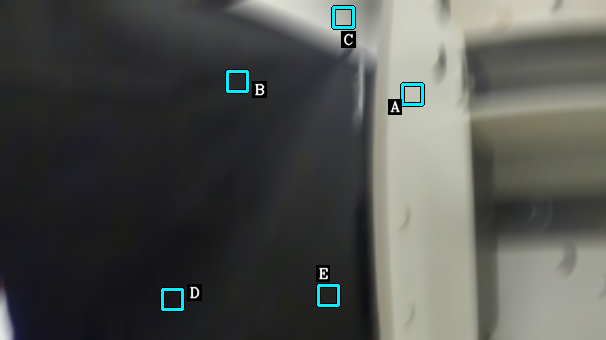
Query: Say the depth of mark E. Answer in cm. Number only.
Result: 104.4
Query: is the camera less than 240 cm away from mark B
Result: Yes
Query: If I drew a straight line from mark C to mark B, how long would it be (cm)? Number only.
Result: 106.2
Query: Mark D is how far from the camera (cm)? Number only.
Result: 79.4
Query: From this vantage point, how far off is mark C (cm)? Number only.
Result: 176.4
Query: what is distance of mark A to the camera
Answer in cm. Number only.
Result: 34.2
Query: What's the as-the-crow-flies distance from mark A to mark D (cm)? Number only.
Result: 76.0
